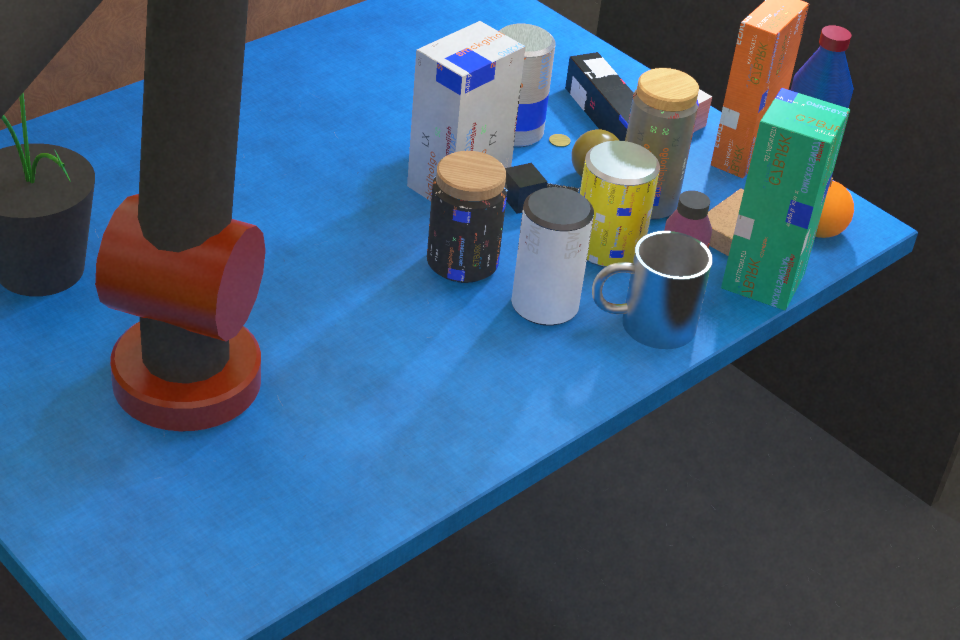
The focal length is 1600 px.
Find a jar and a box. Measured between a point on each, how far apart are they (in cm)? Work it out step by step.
Jar: pixel (466, 216), depth ~ 152.1 cm
Box: pixel (784, 197), depth ~ 151.5 cm
Difference in the image plane ~ 30.1 cm
Depth difference = 152.1 - 151.5 = 0.6 cm
Distance = sqrt(difference in the image plane**2 + depth difference**2) = sqrt(30.1**2 + 0.6**2) = 30.1 cm
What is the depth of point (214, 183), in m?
1.285
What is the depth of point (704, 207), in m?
1.528
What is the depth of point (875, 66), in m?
2.032
